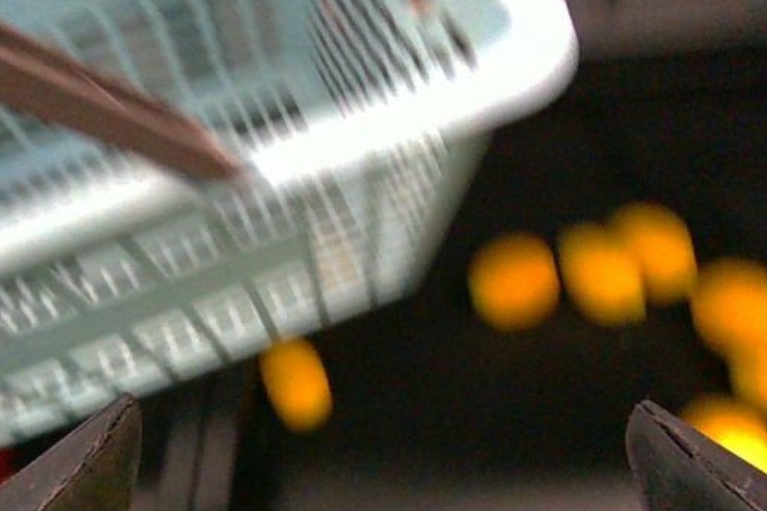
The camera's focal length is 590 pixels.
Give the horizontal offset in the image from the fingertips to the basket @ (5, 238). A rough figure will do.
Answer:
0.10 m left
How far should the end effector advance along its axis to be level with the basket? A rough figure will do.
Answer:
0.08 m
